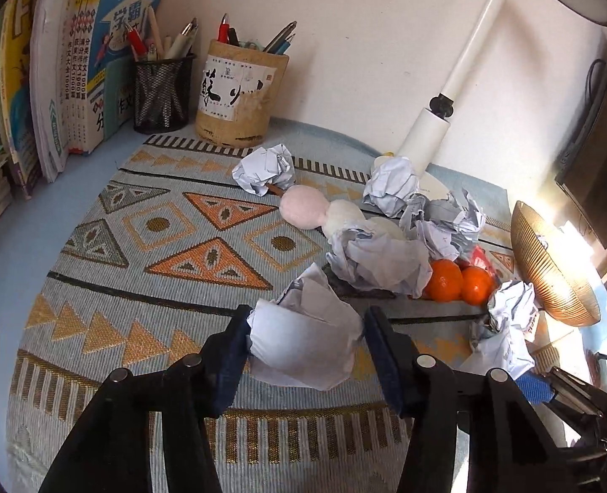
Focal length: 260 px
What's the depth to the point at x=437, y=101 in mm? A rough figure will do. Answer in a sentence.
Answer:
The camera sees the point at x=437, y=101 at a depth of 272 millimetres.
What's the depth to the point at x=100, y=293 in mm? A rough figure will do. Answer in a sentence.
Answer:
The camera sees the point at x=100, y=293 at a depth of 123 millimetres.
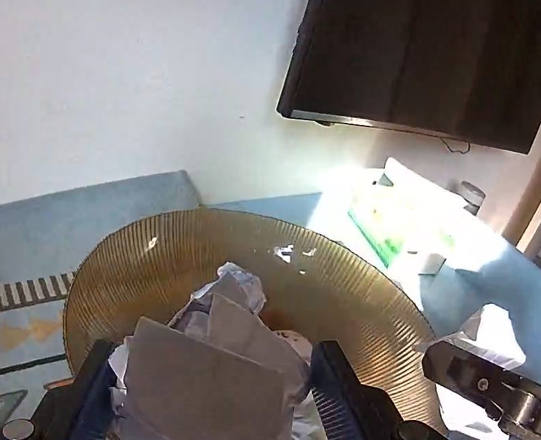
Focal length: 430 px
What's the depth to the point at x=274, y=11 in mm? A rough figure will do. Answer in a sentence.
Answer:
The camera sees the point at x=274, y=11 at a depth of 423 millimetres.
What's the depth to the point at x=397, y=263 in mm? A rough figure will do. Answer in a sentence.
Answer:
The camera sees the point at x=397, y=263 at a depth of 523 millimetres.
